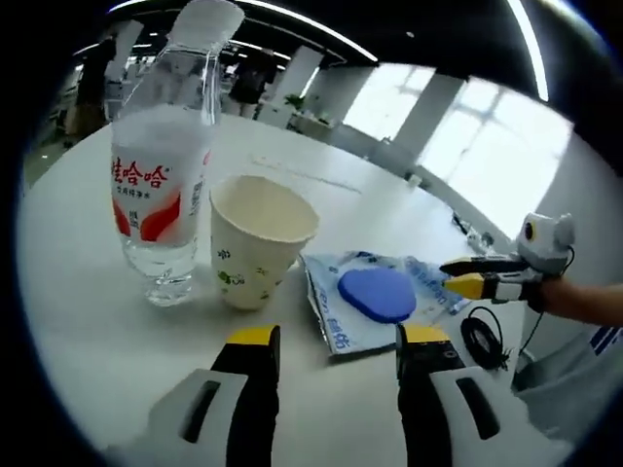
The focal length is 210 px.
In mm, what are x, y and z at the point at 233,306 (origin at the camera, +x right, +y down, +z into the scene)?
(-75, 52, 139)

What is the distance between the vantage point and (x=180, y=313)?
11.0 cm

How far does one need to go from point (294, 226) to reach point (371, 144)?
2364 millimetres

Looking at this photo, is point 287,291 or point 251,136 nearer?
point 287,291

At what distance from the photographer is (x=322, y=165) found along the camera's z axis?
0.586 m

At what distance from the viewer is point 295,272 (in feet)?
0.661

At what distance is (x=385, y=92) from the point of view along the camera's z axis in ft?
10.079

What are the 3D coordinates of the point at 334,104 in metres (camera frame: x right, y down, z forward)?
(0.062, -3.152, 4.122)

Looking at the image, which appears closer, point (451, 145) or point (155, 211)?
point (155, 211)

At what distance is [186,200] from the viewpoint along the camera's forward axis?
77 millimetres

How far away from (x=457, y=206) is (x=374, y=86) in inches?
119.79

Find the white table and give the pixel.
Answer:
(88, 341)

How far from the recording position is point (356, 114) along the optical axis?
12.031 feet

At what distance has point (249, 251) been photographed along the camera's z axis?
9.9cm

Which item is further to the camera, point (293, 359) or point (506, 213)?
point (506, 213)

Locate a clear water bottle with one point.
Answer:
(156,196)

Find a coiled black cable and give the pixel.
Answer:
(482, 341)

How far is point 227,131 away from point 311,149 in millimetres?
328

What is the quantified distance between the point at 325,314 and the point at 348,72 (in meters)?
5.498

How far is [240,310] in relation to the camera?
0.140 metres

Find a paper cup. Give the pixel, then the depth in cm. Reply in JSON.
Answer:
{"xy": [259, 238], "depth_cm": 9.4}
